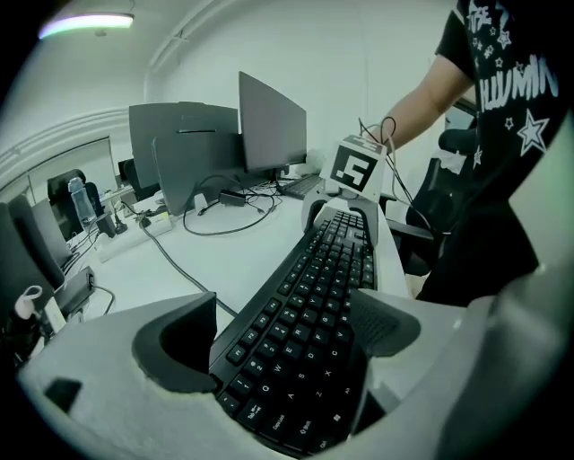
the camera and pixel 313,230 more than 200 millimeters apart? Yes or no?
Yes
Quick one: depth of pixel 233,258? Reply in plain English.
Along the camera's viewing axis, pixel 233,258 is 24 centimeters out.
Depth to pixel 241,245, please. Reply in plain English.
Seen from the camera, pixel 241,245 lies at a depth of 27 centimeters.
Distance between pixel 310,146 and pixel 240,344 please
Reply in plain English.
The straight-line distance between pixel 310,146 and pixel 240,344 is 126 centimeters.
